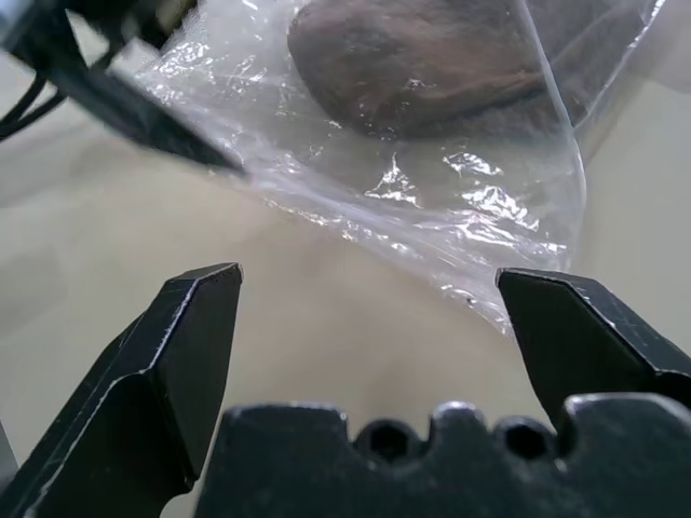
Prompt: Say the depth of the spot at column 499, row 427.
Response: 0.052 metres.

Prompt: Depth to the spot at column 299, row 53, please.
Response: 0.246 metres.

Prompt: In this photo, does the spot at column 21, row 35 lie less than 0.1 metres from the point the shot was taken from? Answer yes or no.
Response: No.

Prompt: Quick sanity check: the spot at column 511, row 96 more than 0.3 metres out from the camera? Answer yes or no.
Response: No.

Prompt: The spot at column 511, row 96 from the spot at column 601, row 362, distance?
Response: 0.187 metres.

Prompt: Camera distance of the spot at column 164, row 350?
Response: 0.061 metres.

